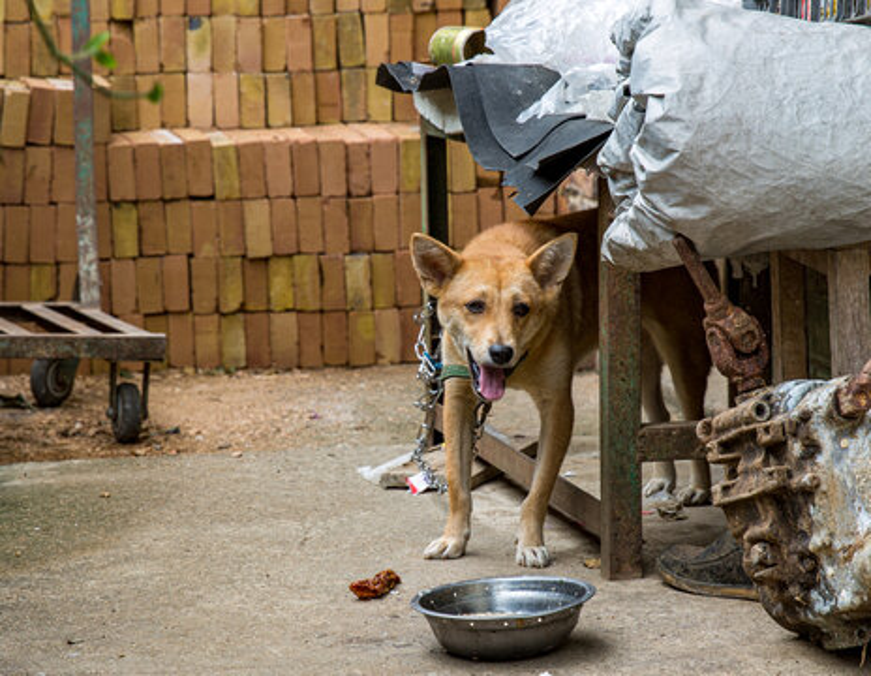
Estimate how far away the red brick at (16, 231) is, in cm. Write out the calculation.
Edges: (15, 206), (15, 263)
True span ~ 38.2 cm
Apparent span = 263 - 206 = 57 px
Focal length ~ 1240 px
Depth = focal length * true span / apparent span = 1240 * 38.2 / 57 = 831.0 cm
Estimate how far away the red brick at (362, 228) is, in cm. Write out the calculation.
Edges: (360, 198), (361, 252)
True span ~ 38.2 cm
Apparent span = sqrt((361 - 360)**2 + (252 - 198)**2) = 54 px
Depth = focal length * true span / apparent span = 1240 * 38.2 / 54 = 877.2 cm
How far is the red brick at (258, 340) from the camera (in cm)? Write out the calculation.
Edges: (256, 313), (258, 368)
True span ~ 38.8 cm
Apparent span = sqrt((258 - 256)**2 + (368 - 313)**2) = 55 px
Depth = focal length * true span / apparent span = 1240 * 38.8 / 55 = 874.8 cm
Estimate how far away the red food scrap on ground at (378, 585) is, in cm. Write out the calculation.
Edges: (353, 595), (400, 576)
True span ~ 16.3 cm
Apparent span = sqrt((400 - 353)**2 + (595 - 576)**2) = 51 px
Depth = focal length * true span / apparent span = 1240 * 16.3 / 51 = 396.3 cm
